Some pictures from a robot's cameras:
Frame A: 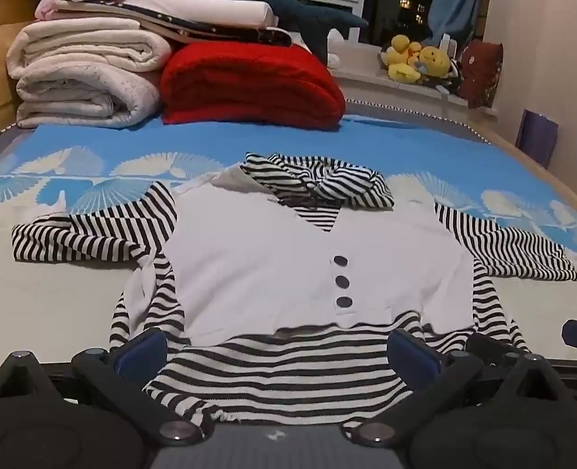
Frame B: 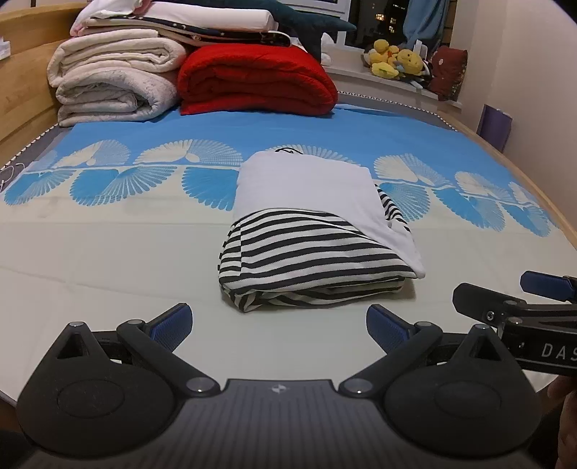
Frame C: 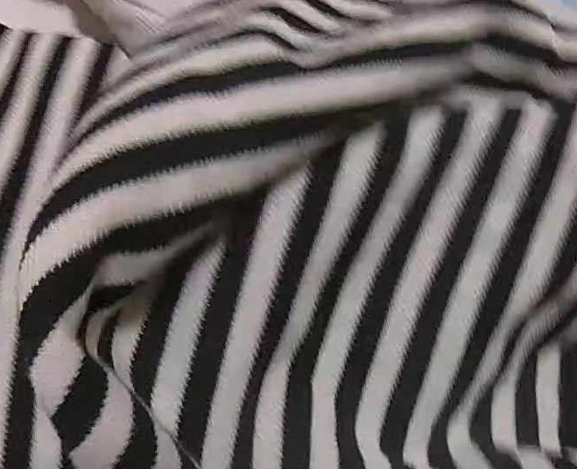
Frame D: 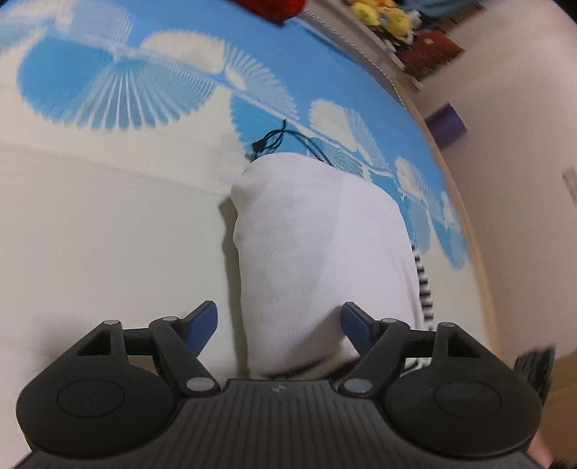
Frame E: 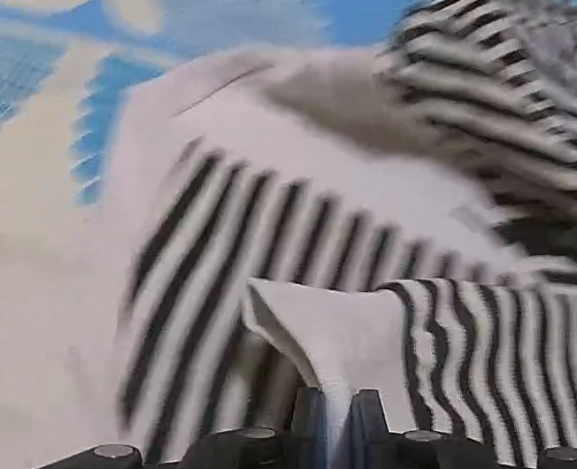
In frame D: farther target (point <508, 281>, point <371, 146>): point <508, 281>
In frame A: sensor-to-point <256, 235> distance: 53.1 centimetres
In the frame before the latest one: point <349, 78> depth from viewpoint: 72.7 centimetres
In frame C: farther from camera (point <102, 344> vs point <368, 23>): point <368, 23>
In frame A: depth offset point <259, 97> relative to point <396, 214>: 34.5 centimetres
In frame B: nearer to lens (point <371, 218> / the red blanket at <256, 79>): point <371, 218>
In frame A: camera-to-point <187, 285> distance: 41.0 centimetres
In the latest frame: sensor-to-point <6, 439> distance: 23.9 centimetres
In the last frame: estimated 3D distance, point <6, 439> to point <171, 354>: 7.8 centimetres
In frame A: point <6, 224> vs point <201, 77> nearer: point <6, 224>
